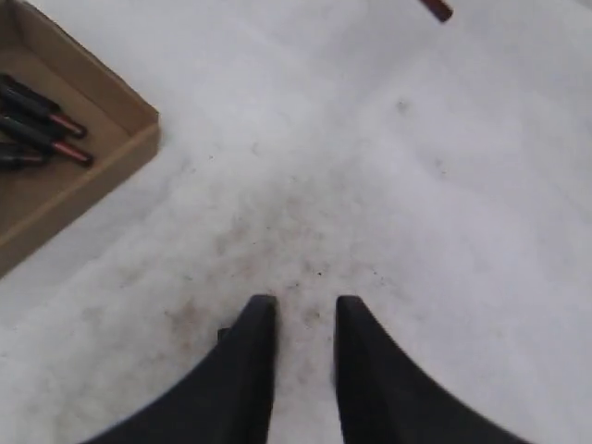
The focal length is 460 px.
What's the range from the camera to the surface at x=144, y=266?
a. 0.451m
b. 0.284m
b.
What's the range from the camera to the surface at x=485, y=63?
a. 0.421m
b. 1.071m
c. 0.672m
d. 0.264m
a.
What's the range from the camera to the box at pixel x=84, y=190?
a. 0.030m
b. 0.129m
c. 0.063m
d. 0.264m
d.
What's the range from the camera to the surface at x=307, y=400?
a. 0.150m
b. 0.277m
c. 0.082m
b.
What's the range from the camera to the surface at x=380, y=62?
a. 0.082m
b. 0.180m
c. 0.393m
c.
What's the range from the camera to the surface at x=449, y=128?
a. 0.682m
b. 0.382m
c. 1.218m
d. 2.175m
b.
